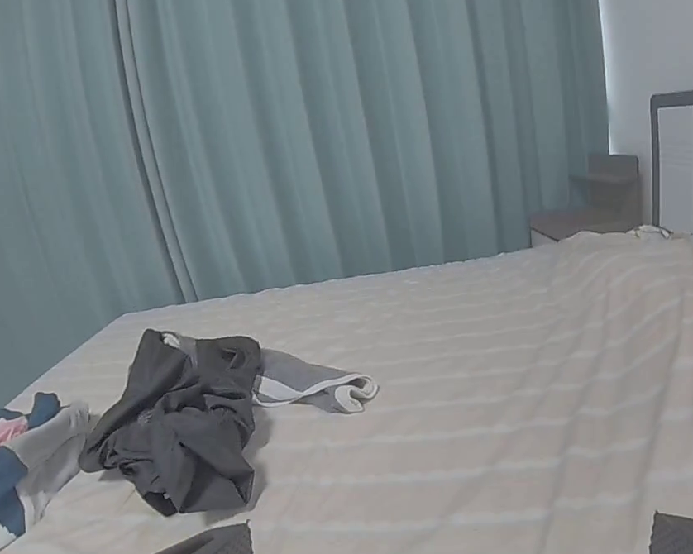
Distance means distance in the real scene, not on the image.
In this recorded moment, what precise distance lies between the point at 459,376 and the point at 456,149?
106.9cm

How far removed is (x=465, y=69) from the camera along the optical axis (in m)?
1.423

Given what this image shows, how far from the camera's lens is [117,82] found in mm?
1474

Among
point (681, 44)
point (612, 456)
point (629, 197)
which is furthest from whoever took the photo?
point (629, 197)

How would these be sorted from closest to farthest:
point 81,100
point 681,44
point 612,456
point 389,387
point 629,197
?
1. point 612,456
2. point 389,387
3. point 681,44
4. point 629,197
5. point 81,100

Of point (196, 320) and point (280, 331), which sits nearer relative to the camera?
point (280, 331)

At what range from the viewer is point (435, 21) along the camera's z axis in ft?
4.573

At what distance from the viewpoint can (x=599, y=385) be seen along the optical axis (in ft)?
1.779

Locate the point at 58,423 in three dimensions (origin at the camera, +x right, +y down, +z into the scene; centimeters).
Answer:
(-52.8, 24.6, 69.1)

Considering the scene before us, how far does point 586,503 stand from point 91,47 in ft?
6.470

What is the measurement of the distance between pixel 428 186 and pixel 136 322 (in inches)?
45.85

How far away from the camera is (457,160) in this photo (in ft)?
5.023

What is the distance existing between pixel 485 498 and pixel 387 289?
81.9 cm

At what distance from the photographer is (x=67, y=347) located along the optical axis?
5.995 feet

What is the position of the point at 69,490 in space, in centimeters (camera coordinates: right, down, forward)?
(-47.7, 33.7, 61.9)

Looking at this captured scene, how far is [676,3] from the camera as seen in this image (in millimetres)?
854

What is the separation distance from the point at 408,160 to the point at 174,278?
1009 millimetres

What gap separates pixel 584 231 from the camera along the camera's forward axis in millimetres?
1250

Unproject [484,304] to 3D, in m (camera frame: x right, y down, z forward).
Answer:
(0.318, 0.063, 0.958)

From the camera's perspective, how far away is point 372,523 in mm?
440

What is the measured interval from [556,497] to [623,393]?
21.4 cm

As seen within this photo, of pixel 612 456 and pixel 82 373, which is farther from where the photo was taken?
pixel 82 373
